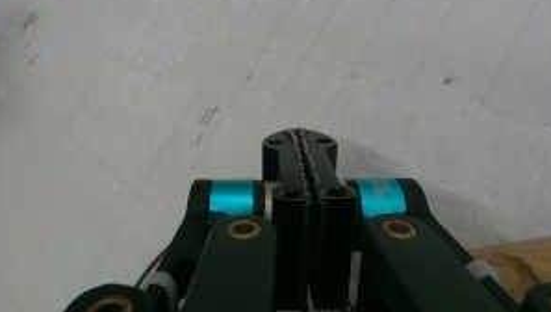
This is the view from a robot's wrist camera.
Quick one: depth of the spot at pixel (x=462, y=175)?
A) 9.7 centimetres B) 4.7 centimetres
A
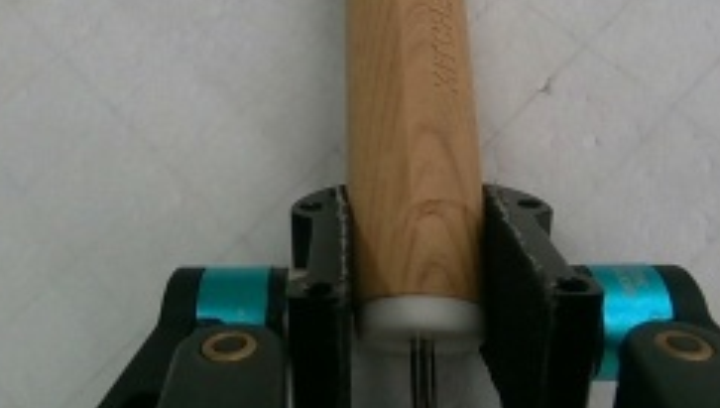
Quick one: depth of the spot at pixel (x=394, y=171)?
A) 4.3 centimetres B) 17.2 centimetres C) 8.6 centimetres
C
